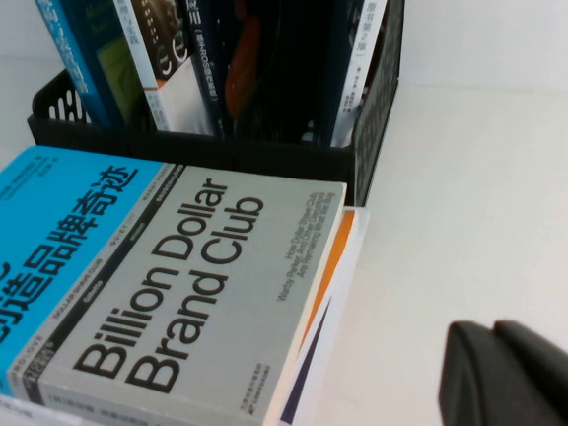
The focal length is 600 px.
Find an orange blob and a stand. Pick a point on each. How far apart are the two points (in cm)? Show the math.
Orange blob: pixel (248, 48), depth ≈ 52.2 cm
Stand: pixel (184, 147), depth ≈ 40.1 cm
Difference in the image plane ≈ 10.6 cm
Depth difference = 52.2 - 40.1 = 12.1 cm
Straight-line distance = sqrt(difference in the image plane^2 + depth difference^2) = sqrt(10.6^2 + 12.1^2) = 16.1 cm
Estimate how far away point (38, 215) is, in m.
0.378
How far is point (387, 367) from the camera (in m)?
0.365
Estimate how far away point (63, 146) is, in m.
0.441
